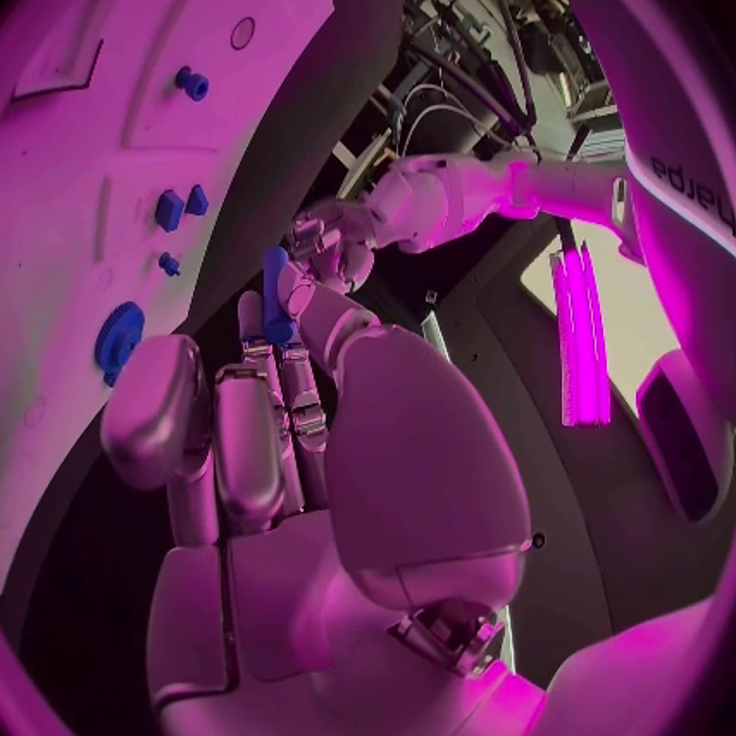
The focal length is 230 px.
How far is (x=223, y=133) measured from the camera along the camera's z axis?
5.50 inches

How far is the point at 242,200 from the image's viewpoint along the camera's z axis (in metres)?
0.280

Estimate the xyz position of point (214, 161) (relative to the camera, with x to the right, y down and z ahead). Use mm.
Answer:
(-141, -159, 155)

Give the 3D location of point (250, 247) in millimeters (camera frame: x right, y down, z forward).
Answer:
(-267, -226, 464)

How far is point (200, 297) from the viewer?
0.341 meters

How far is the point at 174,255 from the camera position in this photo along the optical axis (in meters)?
0.183

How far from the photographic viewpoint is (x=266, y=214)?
425mm

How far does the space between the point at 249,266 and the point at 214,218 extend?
36.2 cm

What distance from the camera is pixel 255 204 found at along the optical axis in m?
0.339

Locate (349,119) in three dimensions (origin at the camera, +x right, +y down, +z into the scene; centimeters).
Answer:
(-3.5, -48.8, 44.4)

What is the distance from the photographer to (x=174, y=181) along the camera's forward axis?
0.121m

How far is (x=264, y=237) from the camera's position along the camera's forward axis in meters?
0.524

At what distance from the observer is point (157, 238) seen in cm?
13.9

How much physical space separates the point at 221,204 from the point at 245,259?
0.956 ft

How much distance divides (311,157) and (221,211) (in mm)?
297
